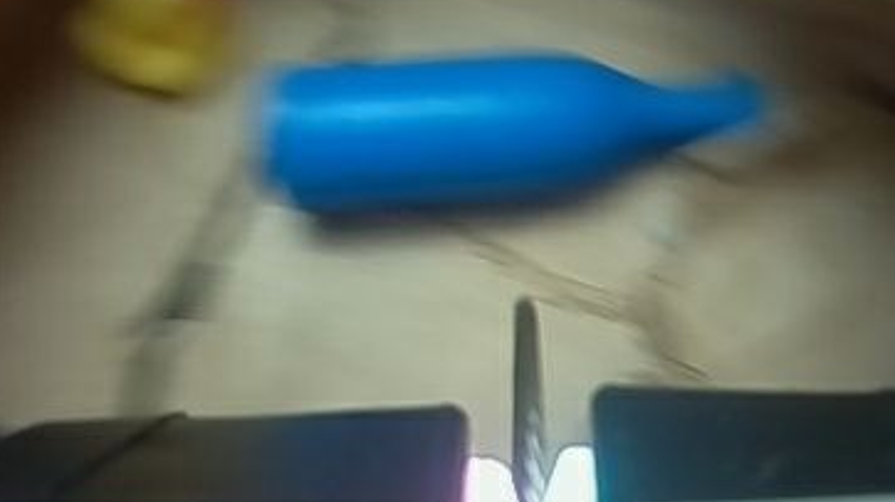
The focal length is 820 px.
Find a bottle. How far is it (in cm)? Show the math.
Position in the image: (475, 127)
Opposite edges: (261, 143), (762, 114)
Span in pixels = sqrt((762 - 261)**2 + (143 - 114)**2) = 502 px
Real span ~ 11.1 cm
Depth = focal length * real span / span in pixels = 820 * 11.1 / 502 = 18.1 cm
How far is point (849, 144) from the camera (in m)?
0.190
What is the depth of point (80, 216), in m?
0.192
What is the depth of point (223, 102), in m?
0.202
